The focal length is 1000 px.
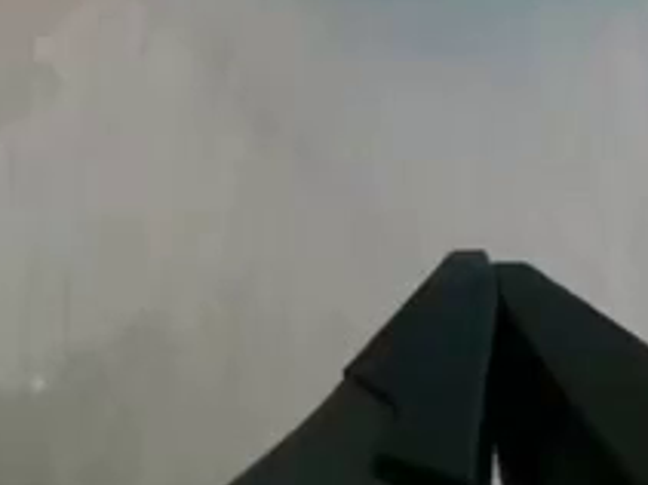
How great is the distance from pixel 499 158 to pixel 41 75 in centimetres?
12.4

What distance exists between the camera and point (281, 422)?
6.57 inches

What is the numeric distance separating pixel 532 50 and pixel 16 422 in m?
0.12

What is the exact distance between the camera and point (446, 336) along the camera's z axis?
8.2 cm

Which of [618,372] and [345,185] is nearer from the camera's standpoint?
[618,372]

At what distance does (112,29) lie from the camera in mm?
237

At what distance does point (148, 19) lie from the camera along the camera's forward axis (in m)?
0.23

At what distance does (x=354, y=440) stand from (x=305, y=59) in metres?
0.14

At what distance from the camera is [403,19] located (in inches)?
7.68

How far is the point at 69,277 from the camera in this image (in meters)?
0.20

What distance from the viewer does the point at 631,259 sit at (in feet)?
0.49

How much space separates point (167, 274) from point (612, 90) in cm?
8.8

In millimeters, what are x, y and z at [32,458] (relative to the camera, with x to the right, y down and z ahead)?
(-52, 38, 188)

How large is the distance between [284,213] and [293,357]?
0.095 ft

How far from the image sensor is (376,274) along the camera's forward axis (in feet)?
0.56

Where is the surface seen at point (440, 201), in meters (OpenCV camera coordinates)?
(0.020, -0.007, 0.171)

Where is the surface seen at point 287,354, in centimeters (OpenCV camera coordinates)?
(-0.6, 1.8, 16.9)

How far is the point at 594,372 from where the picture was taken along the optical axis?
0.07m
